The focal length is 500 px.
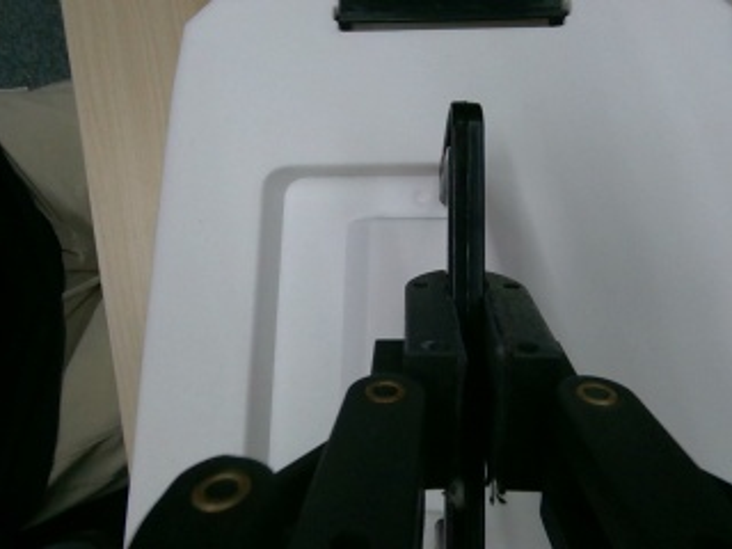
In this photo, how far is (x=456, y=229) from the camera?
0.10 meters

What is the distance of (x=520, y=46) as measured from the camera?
0.16 m

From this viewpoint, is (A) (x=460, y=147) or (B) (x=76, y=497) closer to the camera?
(A) (x=460, y=147)

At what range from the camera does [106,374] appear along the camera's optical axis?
41.4cm

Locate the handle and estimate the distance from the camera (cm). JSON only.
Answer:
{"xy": [465, 181], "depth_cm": 9.9}

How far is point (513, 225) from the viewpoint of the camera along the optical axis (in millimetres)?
155

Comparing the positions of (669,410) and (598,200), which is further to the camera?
(598,200)

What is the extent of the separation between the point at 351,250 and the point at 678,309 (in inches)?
3.77

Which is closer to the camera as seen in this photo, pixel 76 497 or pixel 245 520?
pixel 245 520

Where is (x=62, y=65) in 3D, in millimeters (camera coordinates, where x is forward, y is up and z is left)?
(1156, 463, 665)

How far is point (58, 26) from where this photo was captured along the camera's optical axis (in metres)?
1.18

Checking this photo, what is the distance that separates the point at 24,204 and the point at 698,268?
1.587ft

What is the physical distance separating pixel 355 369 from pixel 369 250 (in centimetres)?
3.6

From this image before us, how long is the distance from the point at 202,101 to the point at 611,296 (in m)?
0.14

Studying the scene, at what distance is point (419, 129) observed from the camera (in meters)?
0.16

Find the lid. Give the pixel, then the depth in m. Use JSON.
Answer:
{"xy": [634, 181], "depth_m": 0.144}

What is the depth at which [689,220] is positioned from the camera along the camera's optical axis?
0.444 ft

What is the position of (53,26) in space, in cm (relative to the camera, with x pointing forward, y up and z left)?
(118.2, 56.0, 69.9)

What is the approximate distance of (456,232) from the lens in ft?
0.33
